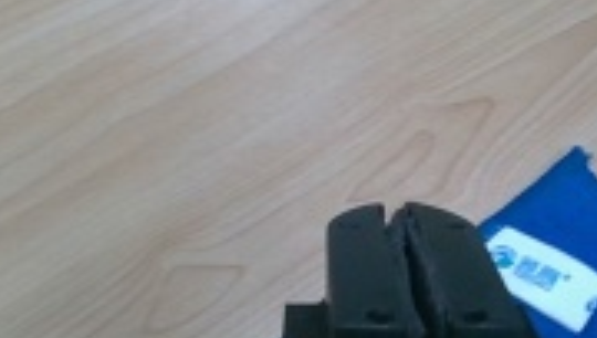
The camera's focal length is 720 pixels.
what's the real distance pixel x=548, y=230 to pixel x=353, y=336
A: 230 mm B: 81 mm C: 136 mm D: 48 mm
C
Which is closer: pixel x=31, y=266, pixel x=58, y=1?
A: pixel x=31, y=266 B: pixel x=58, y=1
A
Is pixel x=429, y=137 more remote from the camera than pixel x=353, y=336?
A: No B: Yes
B
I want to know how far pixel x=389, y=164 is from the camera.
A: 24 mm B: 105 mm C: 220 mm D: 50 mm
C
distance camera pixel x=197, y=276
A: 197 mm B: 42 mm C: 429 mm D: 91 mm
A
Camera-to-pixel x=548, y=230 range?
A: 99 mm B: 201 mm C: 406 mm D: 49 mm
B
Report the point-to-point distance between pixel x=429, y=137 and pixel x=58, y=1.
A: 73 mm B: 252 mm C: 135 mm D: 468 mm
C
